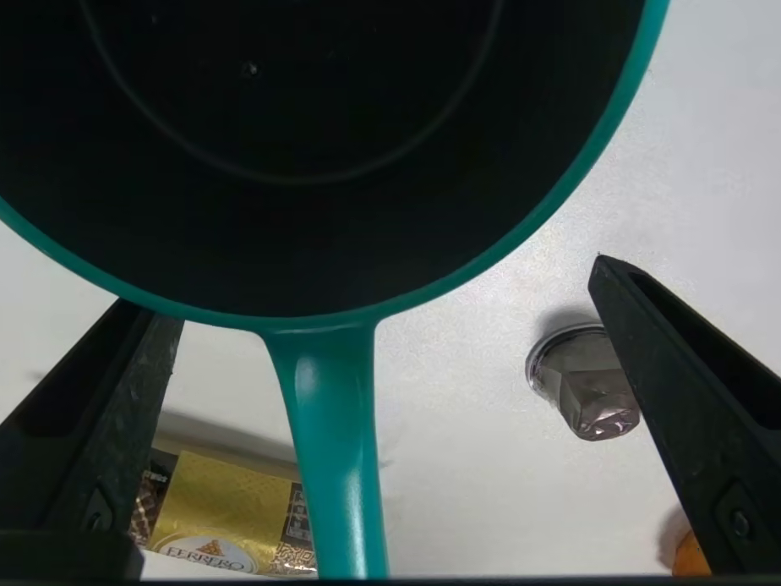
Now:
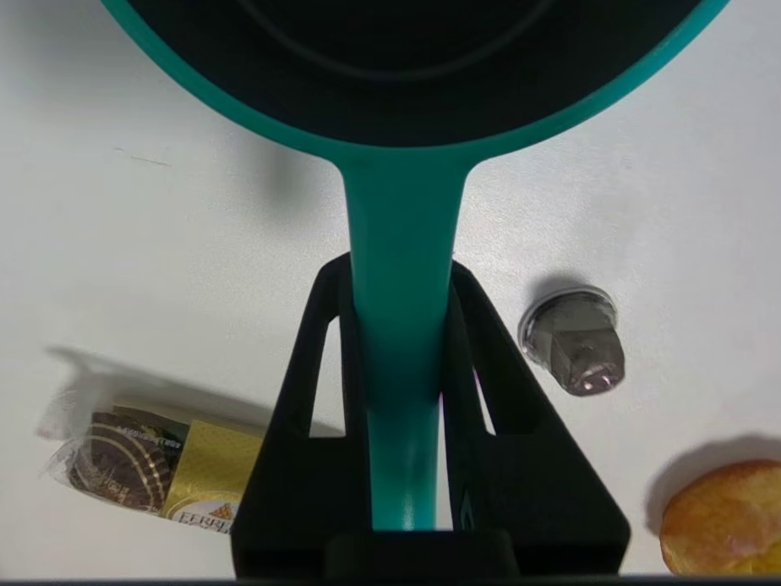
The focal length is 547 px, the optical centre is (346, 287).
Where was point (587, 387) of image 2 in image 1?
[598, 432]
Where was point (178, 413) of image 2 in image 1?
[168, 444]
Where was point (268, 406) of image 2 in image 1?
[262, 435]
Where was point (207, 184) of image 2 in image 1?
hidden
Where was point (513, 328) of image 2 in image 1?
[521, 362]
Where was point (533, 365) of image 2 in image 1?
[541, 401]
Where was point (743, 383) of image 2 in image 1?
hidden
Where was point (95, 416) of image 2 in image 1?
hidden
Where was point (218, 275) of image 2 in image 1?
hidden
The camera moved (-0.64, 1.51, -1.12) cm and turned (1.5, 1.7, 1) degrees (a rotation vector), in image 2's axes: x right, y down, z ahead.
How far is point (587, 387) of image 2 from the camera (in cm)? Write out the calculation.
In image 1: (598, 432)
Lens distortion: small
Corrected for the turn = (598, 432) rotated by (-1.5, -1.7, -1) degrees = (583, 441)
Parallax in y = 441 - 387 = 54 px
Pixels from centre = 441 - 287 = 154 px
Depth = (focal length * move down - pixels from centre * move ahead) / parallax = (547 * 1.51 - 154 * (-1.12)) / 54 = (825.97 - (-172.48)) / 54 = 998.45 / 54 = 18.5 cm
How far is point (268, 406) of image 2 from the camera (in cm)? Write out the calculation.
In image 1: (262, 435)
Lens distortion: small
Corrected for the turn = (262, 435) rotated by (-1.5, -1.7, -1) degrees = (247, 453)
Parallax in y = 453 - 406 = 47 px
Pixels from centre = 453 - 287 = 166 px
Depth = (focal length * move down - pixels from centre * move ahead) / parallax = (547 * 1.51 - 166 * (-1.12)) / 47 = (825.97 - (-185.92)) / 47 = 1011.89 / 47 = 21.5 cm
